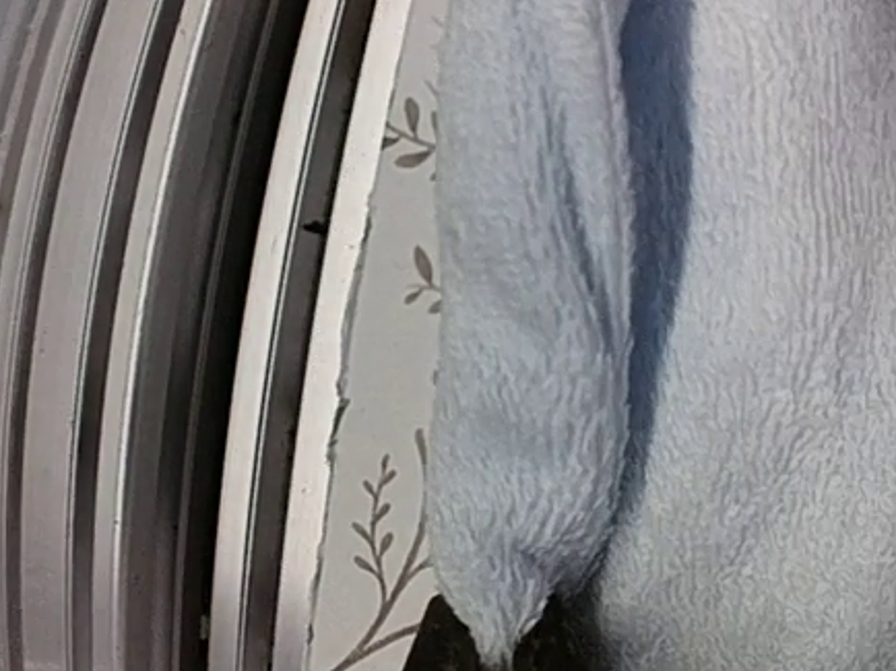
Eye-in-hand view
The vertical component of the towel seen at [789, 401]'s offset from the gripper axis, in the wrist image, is 1.2 inches up.
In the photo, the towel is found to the right of the gripper.
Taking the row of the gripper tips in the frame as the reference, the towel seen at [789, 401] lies above it.
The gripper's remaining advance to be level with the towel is 0.5 inches.
